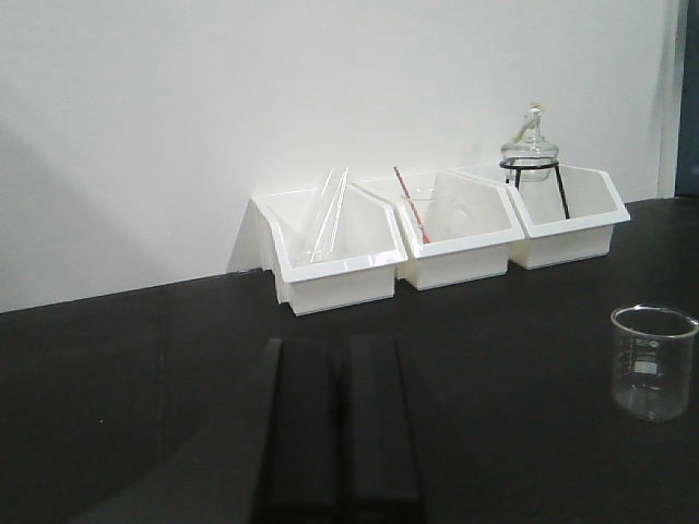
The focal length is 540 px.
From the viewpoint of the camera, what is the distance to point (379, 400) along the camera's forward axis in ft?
0.300

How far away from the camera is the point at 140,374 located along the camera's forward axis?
0.544m

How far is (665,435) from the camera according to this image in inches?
15.38

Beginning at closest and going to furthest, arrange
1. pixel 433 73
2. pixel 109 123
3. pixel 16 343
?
1. pixel 16 343
2. pixel 109 123
3. pixel 433 73

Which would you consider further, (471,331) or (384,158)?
(384,158)

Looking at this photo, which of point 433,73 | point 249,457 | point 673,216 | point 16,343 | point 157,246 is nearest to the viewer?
point 249,457

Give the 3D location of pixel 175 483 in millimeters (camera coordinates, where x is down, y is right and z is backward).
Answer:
(31, -21, -69)

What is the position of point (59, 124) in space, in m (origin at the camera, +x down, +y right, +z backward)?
(-0.148, -0.364, -0.710)

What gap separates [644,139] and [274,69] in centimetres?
68.7

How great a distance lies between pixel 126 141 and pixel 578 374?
0.617m

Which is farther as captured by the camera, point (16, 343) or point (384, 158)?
point (384, 158)

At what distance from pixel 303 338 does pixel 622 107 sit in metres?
0.736

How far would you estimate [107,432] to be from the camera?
0.454m

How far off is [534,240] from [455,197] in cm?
14.7

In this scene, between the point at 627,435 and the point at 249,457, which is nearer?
the point at 249,457

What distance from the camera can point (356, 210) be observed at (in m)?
0.764

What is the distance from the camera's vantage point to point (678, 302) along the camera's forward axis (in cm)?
59.4

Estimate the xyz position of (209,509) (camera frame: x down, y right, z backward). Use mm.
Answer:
(32, -15, -63)

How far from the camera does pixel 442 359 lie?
521 millimetres

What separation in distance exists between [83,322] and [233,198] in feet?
0.857

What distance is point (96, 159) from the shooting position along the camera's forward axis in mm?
733

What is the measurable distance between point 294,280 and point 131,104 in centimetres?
34.4

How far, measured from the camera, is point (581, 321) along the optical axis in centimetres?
57.2
